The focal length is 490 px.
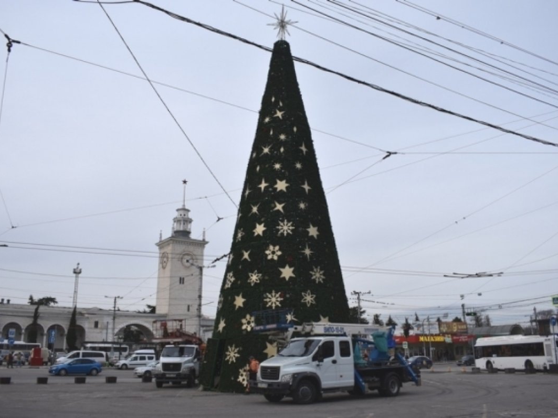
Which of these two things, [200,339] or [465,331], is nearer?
[200,339]

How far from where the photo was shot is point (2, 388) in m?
21.4

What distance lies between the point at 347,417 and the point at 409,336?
66861mm

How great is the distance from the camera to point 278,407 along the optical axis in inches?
543

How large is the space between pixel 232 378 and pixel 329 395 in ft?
11.7

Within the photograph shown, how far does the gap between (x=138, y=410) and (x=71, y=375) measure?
29898mm

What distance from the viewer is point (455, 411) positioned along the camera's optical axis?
12.7 metres

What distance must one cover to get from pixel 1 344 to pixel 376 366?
61.7 metres

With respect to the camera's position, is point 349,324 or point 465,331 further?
point 465,331

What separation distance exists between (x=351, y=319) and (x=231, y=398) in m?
6.04

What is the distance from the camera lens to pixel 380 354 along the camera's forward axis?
1765 centimetres

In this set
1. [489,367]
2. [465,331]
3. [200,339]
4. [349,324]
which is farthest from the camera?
[465,331]

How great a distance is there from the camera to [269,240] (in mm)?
18610

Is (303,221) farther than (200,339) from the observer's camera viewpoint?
No

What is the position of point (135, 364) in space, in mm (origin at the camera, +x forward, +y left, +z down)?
(51634, 15149, 16424)

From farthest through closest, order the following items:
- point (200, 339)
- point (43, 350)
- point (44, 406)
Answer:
point (43, 350)
point (200, 339)
point (44, 406)

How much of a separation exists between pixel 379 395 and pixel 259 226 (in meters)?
7.55

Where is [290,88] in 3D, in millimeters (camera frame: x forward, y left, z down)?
(20906, -472, -5148)

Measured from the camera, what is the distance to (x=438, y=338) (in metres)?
71.7

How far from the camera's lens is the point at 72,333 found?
3008 inches

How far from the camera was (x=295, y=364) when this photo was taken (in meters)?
15.0

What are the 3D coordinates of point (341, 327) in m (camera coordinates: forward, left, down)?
(16.61, -2.14, 4.02)

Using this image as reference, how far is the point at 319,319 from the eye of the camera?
17718mm
